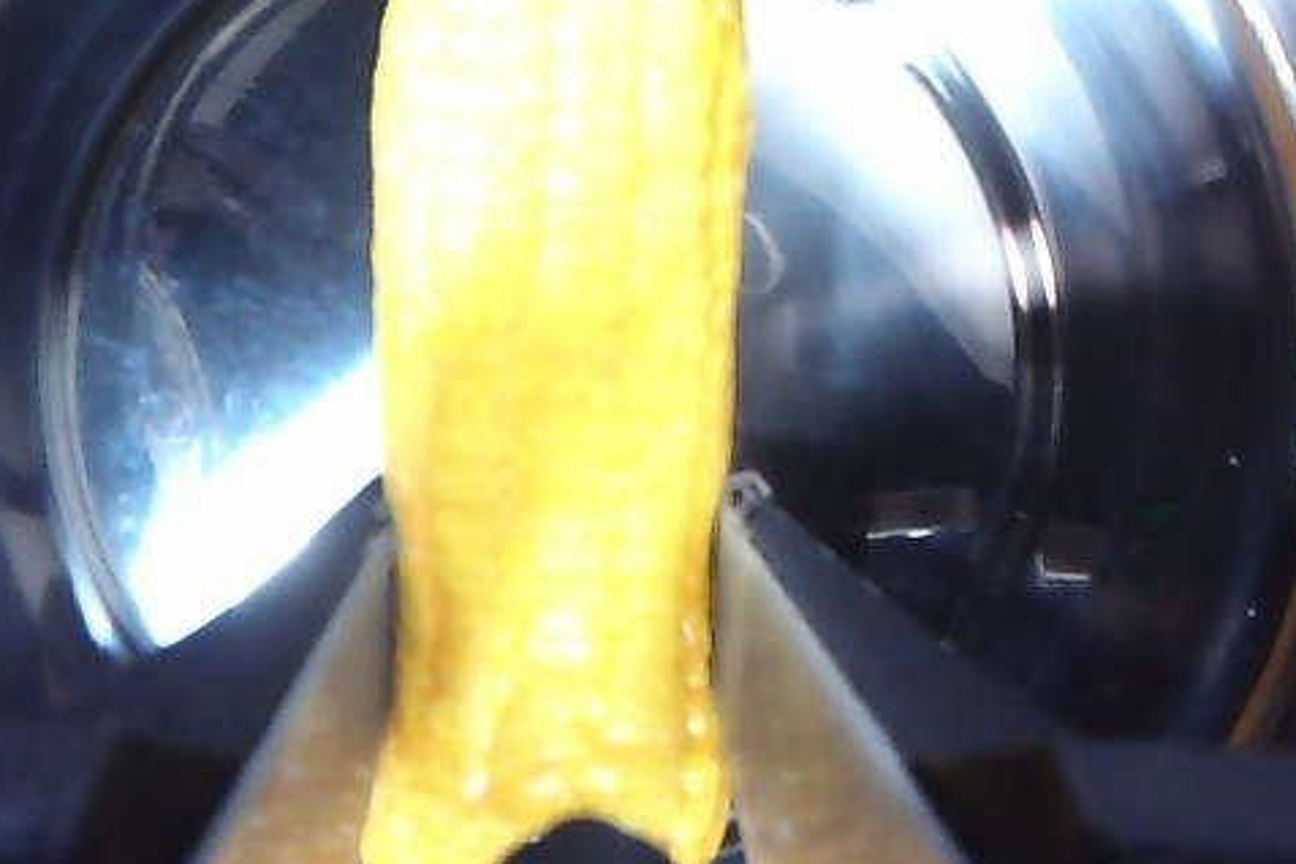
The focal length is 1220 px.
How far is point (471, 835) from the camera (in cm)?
11.1
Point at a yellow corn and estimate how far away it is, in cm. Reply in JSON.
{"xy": [558, 82], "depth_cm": 10.9}
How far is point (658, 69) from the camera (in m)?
0.11
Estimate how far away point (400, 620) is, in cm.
11.4
